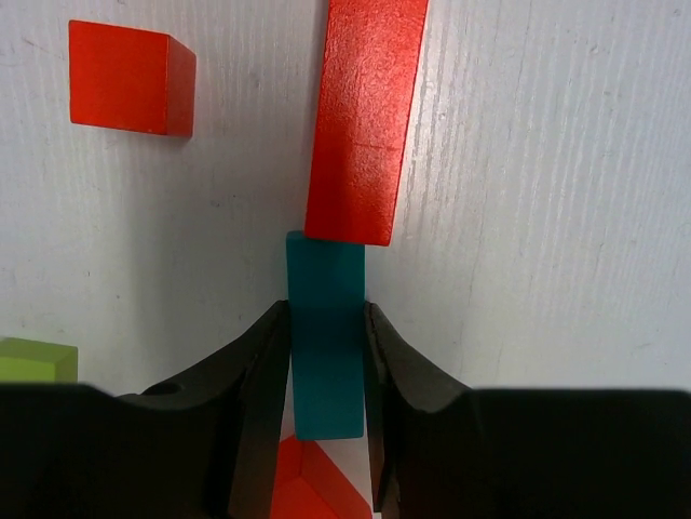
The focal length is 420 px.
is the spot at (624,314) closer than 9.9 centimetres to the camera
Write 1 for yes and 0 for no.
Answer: 0
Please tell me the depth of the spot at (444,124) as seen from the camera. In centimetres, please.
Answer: It's 13.7 centimetres away.
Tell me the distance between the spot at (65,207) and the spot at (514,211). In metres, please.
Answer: They're about 0.152 metres apart.
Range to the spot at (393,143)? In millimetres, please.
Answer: 115 millimetres or so.
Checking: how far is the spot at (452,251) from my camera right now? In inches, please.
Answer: It's about 5.9 inches away.
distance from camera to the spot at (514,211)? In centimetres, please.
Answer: It's 14.6 centimetres away.
